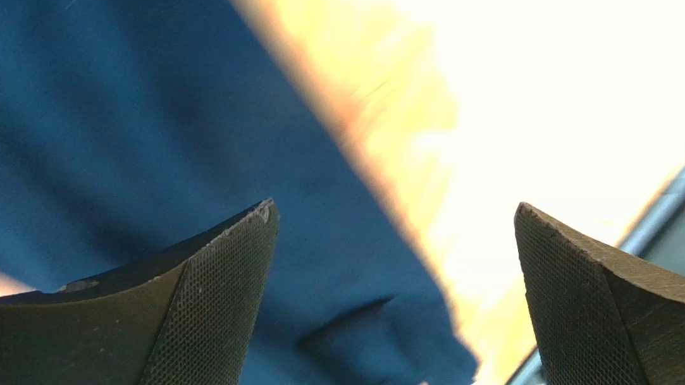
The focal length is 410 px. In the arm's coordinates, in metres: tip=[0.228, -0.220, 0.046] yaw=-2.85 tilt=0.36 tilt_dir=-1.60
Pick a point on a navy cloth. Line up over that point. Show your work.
Navy cloth: pixel (153, 128)
Going straight down, the gripper lands at: (384, 157)
Gap right in the picture ~ -0.092 m
Gap up in the picture ~ 0.020 m
Picture right, in the arm's axes = (cos(yaw), sin(yaw)) = (cos(-2.85), sin(-2.85)) = (-0.958, -0.287)
Picture up, in the arm's axes = (-sin(yaw), cos(yaw)) = (0.287, -0.958)
Move = gap right * picture right + gap up * picture up = -0.092 * (-0.958, -0.287) + 0.020 * (0.287, -0.958) = (0.094, 0.007) m
Target = tip + move = (0.228, -0.220) + (0.094, 0.007) = (0.322, -0.213) m
Distance to move = sqrt(0.094**2 + 0.007**2) = 0.094 m
Lined up to begin with (within 0.02 m)? 0.094 >= 0.02, so no
